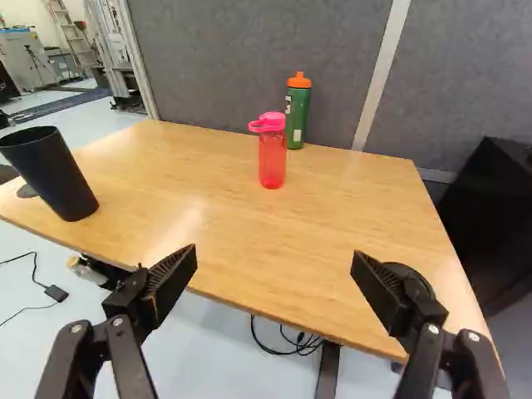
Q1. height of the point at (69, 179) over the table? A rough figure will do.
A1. 92 mm

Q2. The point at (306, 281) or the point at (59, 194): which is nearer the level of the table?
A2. the point at (306, 281)

